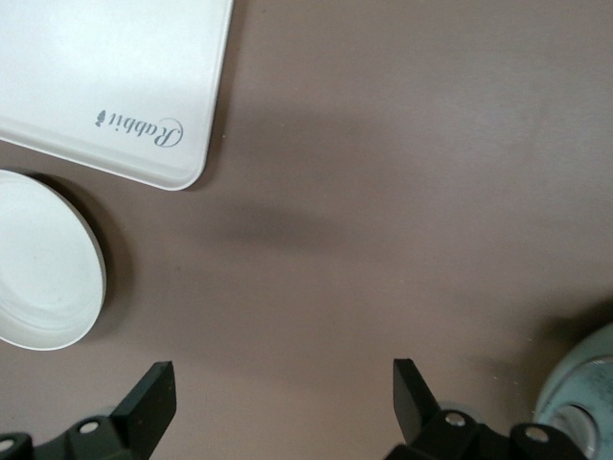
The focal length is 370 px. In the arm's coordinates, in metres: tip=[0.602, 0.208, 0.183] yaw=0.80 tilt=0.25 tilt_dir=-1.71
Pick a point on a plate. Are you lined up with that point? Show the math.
Plate: at (38, 278)
Where the gripper would land: (335, 245)
Error right in the picture ~ -0.328 m
Error up in the picture ~ -0.052 m
Picture right, in the arm's axes = (cos(yaw), sin(yaw)) = (cos(0.80), sin(0.80)) = (0.697, 0.717)
Picture up, in the arm's axes = (-sin(yaw), cos(yaw)) = (-0.717, 0.697)
Move = error right * picture right + error up * picture up = -0.328 * (0.697, 0.717) + (-0.052) * (-0.717, 0.697) = (-0.191, -0.271) m
Goal = tip + move = (0.602, 0.208) + (-0.191, -0.271) = (0.411, -0.063) m
Length of the move = sqrt((-0.191)**2 + (-0.271)**2) = 0.332 m
Lined up (within 0.02 m)? 0.332 >= 0.02, so no
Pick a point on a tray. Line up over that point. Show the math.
Tray: at (104, 78)
Where the gripper would land: (335, 245)
Error right in the picture ~ -0.208 m
Error up in the picture ~ 0.149 m
Picture right, in the arm's axes = (cos(yaw), sin(yaw)) = (cos(0.80), sin(0.80)) = (0.697, 0.717)
Picture up, in the arm's axes = (-sin(yaw), cos(yaw)) = (-0.717, 0.697)
Move = error right * picture right + error up * picture up = -0.208 * (0.697, 0.717) + 0.149 * (-0.717, 0.697) = (-0.252, -0.045) m
Goal = tip + move = (0.602, 0.208) + (-0.252, -0.045) = (0.350, 0.163) m
Length of the move = sqrt((-0.252)**2 + (-0.045)**2) = 0.256 m
Lined up already (within 0.02 m)? 0.256 >= 0.02, so no
